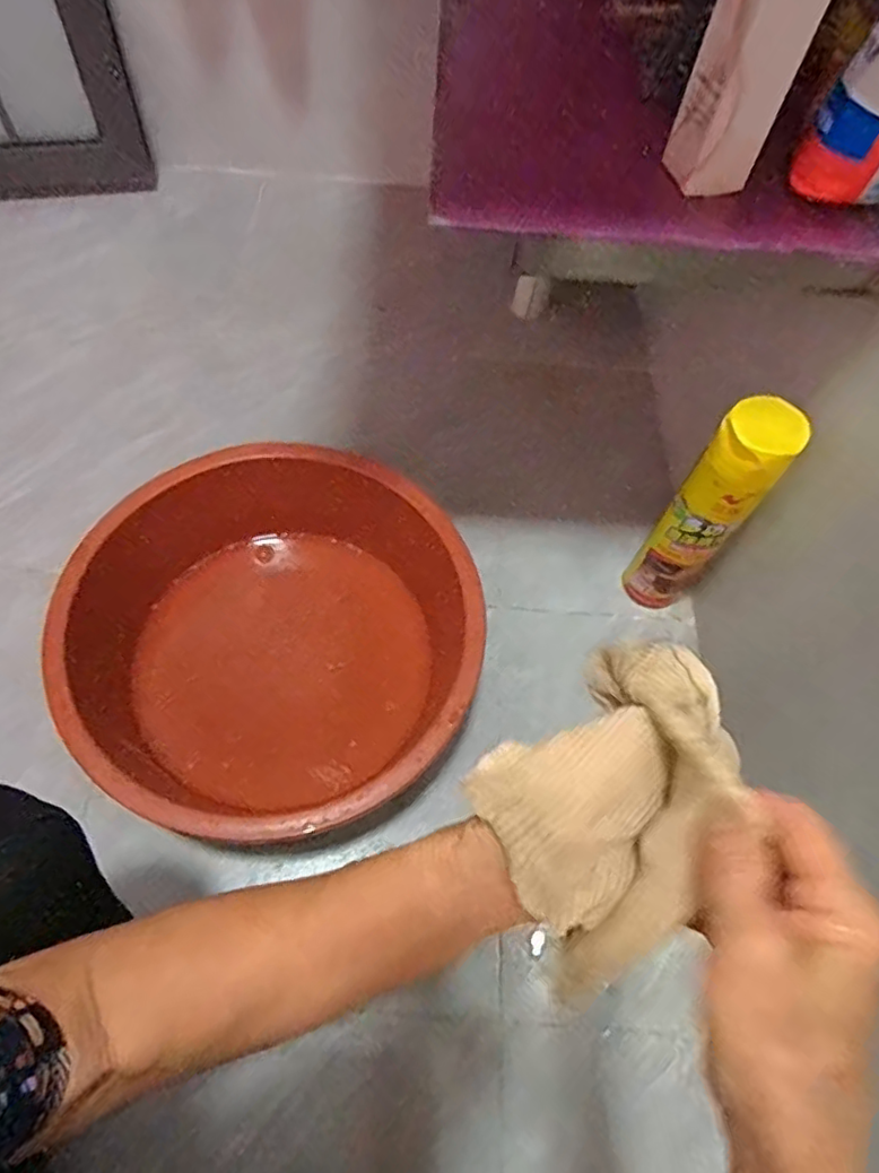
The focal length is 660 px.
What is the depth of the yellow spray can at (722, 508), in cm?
64.3
